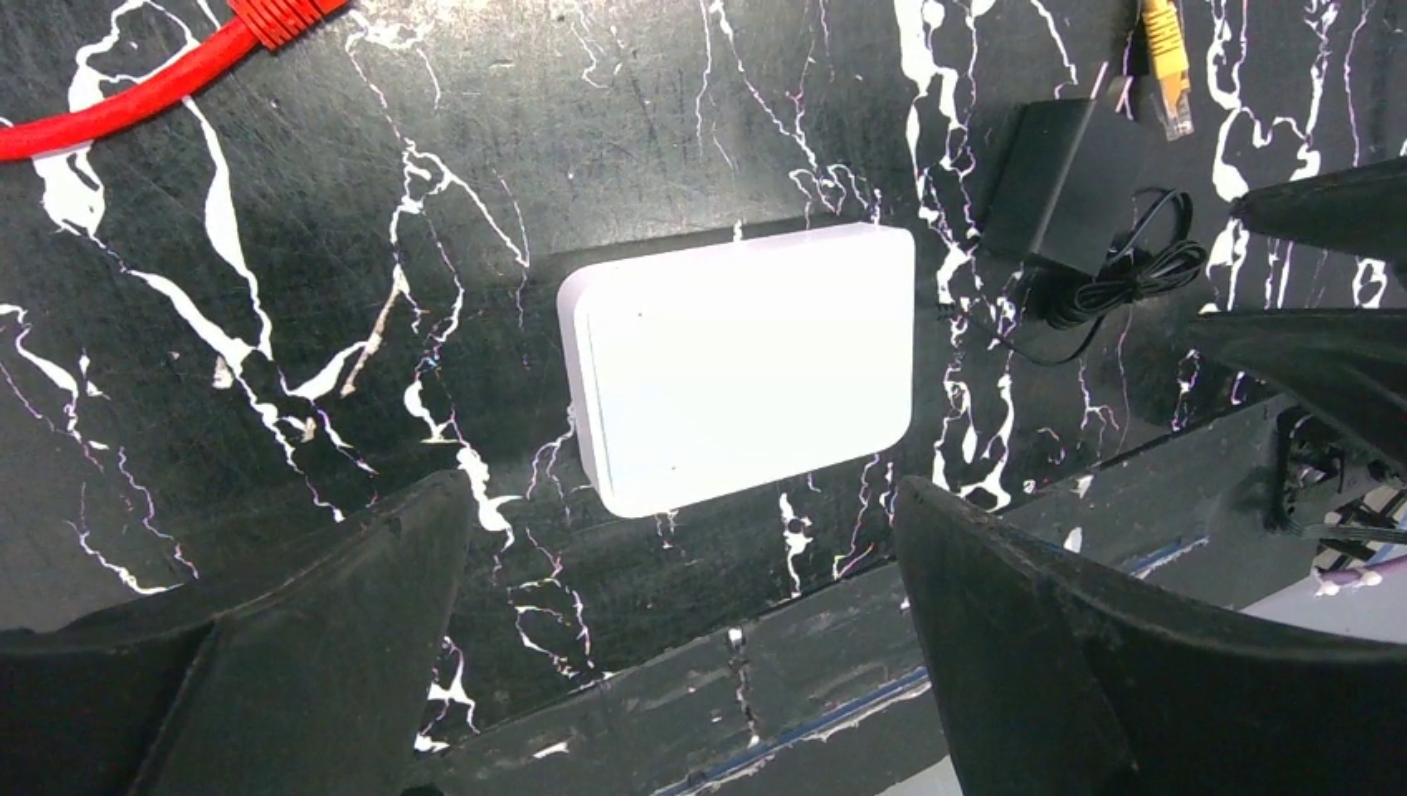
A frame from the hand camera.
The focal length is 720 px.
- What's the grasp width for the white box at (740,340), in inches?
= 2.8
- How wide do my fingers need to spread to hold the small black adapter at (1072,173), in inches?
= 1.6
- Of the red connector at (110,120) and the small black adapter at (1072,173), which is a longer way from the camera?
= small black adapter
- Estimate the distance that separates the small black adapter at (1072,173) and the red connector at (110,120). Use inches.
= 9.9
- Guess the length of the white box at (740,340). Use inches.
= 4.1
